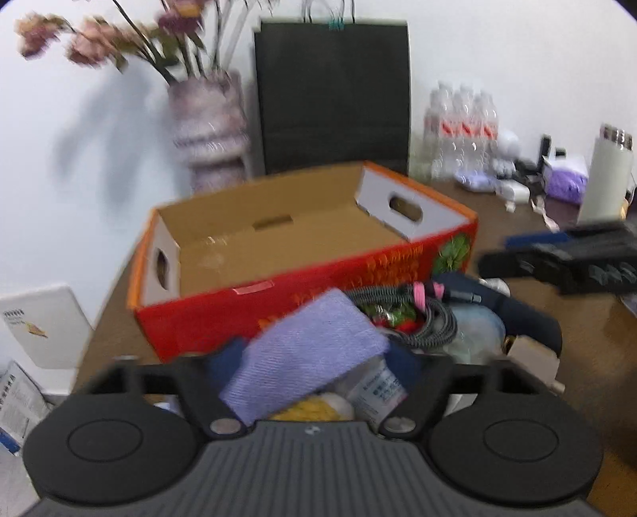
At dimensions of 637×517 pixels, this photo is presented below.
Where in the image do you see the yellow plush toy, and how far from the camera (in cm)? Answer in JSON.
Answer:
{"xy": [311, 410], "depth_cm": 12.9}

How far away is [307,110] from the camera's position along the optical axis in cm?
42.8

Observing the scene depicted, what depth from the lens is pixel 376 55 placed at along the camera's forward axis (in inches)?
15.38

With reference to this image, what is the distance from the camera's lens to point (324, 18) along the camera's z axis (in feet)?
1.376

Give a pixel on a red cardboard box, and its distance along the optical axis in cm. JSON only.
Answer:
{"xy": [303, 286], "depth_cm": 22.0}

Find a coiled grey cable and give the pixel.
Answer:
(414, 318)

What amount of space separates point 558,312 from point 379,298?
213 millimetres

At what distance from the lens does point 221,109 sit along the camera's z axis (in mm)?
388

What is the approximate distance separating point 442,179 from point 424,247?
1.454 feet

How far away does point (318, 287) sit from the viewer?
22.6 centimetres

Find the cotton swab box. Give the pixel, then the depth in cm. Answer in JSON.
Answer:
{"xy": [378, 389], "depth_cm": 15.0}

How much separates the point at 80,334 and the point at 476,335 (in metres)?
0.957

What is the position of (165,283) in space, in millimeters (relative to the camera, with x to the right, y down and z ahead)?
(-147, 17, 265)

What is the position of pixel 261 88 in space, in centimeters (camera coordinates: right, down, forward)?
(-8.3, -27.5, 39.5)

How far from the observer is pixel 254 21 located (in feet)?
1.300

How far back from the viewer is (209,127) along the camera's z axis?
0.391 meters

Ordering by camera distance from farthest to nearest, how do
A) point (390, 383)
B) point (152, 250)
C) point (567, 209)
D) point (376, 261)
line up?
point (567, 209)
point (152, 250)
point (376, 261)
point (390, 383)

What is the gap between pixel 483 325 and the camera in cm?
17.5

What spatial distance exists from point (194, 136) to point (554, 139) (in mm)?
984

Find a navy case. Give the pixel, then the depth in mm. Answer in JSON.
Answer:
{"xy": [526, 318], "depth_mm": 194}

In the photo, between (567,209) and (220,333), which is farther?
(567,209)

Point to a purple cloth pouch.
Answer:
(307, 350)
